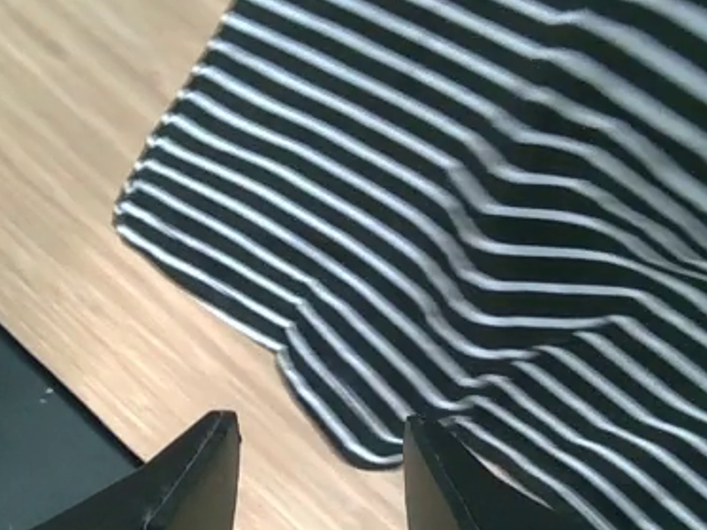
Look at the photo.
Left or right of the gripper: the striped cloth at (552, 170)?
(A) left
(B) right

B

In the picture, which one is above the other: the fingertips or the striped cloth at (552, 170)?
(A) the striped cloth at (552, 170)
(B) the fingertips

A

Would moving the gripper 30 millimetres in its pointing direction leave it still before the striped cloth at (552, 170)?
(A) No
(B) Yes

B

